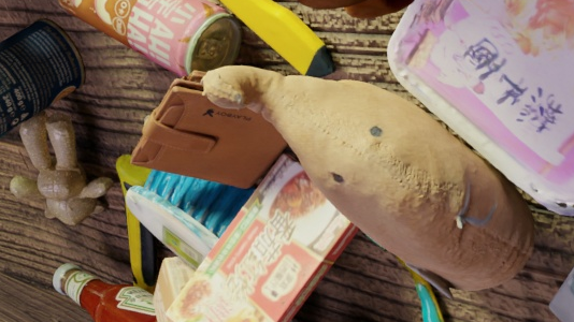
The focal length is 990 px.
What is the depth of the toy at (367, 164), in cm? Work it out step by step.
Opposite edges: (235, 65), (493, 287)
Actual span ≈ 19.0 cm
Apparent span = sqrt((493 - 235)^2 + (287 - 65)^2) = 340 px
Depth = focal length * actual span / apparent span = 990 * 19.0 / 340 = 55.3 cm
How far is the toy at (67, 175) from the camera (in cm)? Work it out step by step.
Opposite edges: (20, 123), (84, 219)
Actual span ≈ 11.5 cm
Apparent span = sqrt((84 - 20)^2 + (219 - 123)^2) = 115 px
Depth = focal length * actual span / apparent span = 990 * 11.5 / 115 = 99.0 cm
